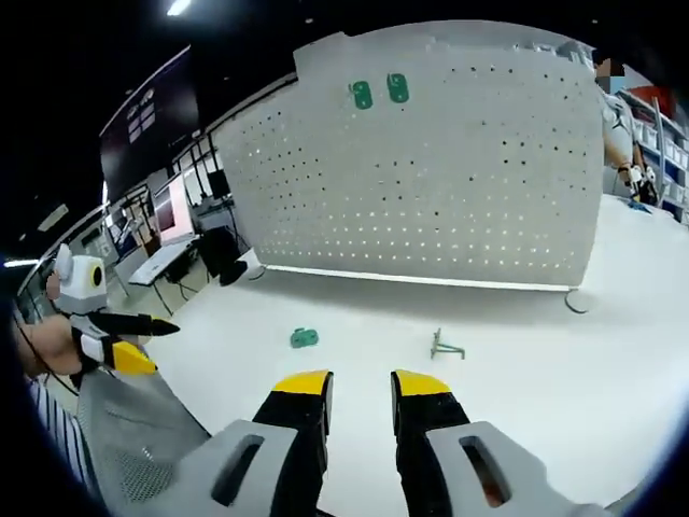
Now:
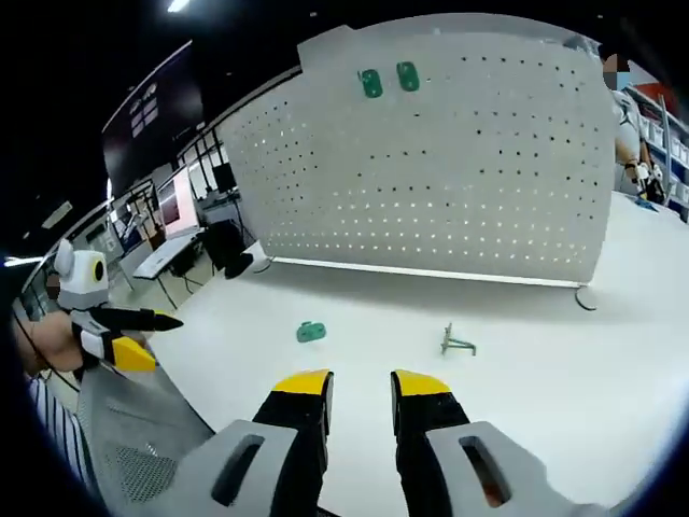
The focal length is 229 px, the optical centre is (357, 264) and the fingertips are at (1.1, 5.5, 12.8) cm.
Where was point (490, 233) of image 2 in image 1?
[479, 240]
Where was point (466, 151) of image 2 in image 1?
[456, 160]
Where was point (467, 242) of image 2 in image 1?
[456, 250]
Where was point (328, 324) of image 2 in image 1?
[320, 331]
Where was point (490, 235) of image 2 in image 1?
[479, 242]
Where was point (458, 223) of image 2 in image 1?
[446, 231]
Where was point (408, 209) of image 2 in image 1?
[398, 218]
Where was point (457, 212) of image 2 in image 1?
[445, 221]
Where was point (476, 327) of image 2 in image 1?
[466, 332]
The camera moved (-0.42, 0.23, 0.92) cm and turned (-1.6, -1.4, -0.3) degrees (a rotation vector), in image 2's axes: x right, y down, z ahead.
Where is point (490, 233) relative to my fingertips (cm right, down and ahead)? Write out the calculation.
Match in image 1: (479, 240)
Lens distortion: too large to triangulate
Estimated depth ≈ 28.9 cm
Right of the camera ≈ 19.2 cm
Down from the camera ≈ -4.6 cm
From the fingertips = (right, down, depth) - fingertips = (19.2, -4.6, 28.9) - (1.1, 5.5, 12.8) = (18.1, -10.1, 16.1) cm
Would closing now pinch that exact spot? no
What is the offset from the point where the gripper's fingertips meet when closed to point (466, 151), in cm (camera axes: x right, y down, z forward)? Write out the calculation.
Match in image 1: (456, 160)
Lens distortion: too large to triangulate
Estimated depth ≈ 24.3 cm
Right of the camera ≈ 14.0 cm
Down from the camera ≈ -14.6 cm
From the fingertips = (right, down, depth) - fingertips = (14.0, -14.6, 24.3) - (1.1, 5.5, 12.8) = (12.9, -20.1, 11.5) cm
Would closing now pinch that exact spot? no
